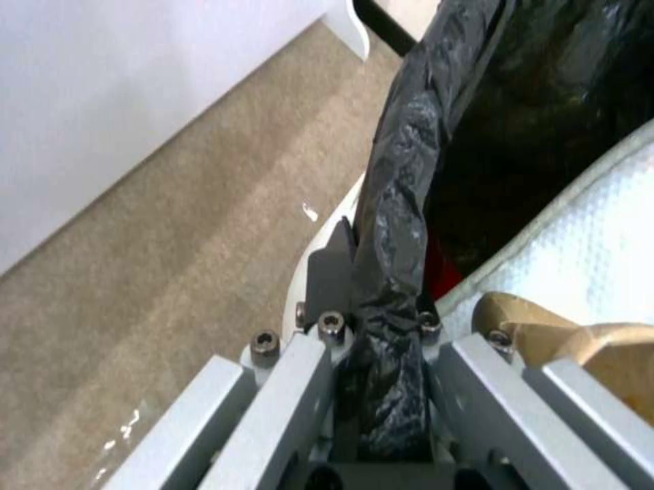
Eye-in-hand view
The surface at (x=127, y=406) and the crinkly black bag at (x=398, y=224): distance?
41.7 centimeters
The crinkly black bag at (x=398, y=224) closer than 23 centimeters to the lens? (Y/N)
Y
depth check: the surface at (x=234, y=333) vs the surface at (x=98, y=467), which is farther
the surface at (x=234, y=333)
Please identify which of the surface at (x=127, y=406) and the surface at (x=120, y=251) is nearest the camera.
the surface at (x=127, y=406)
